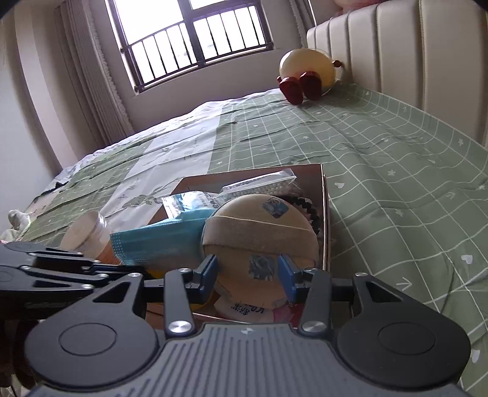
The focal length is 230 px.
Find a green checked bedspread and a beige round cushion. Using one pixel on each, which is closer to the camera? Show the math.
Green checked bedspread: at (407, 185), depth ≈ 26.8 cm
Beige round cushion: at (251, 229), depth ≈ 16.9 cm
Compare the depths: 16.9 < 26.8
Closer: beige round cushion
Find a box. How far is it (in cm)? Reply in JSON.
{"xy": [310, 178], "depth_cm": 25.6}
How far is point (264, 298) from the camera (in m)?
0.15
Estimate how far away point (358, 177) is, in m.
0.30
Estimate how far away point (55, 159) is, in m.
1.35
